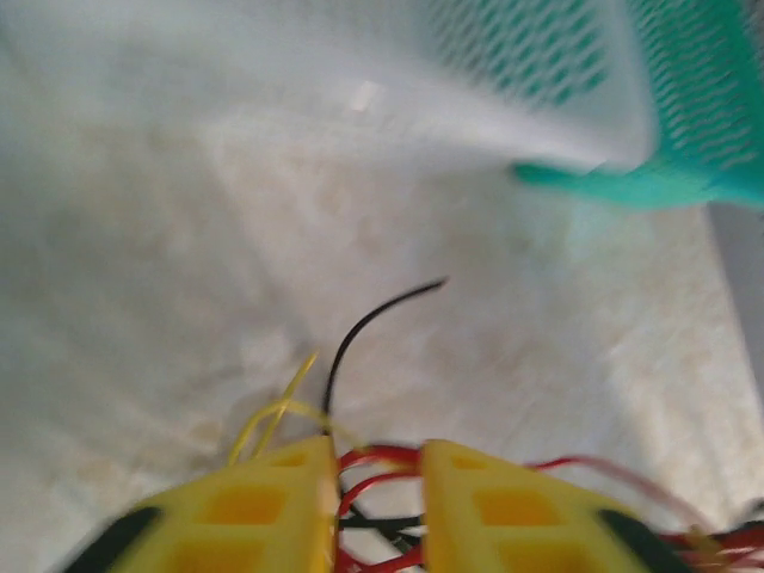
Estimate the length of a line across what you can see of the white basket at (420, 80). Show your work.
Actual span: about 24.9 cm
Opposite edges: (42, 84), (647, 84)
Span in the image = 647 - 42 = 605 px
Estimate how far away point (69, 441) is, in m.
0.144
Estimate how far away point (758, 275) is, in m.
0.573
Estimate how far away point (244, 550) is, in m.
0.059
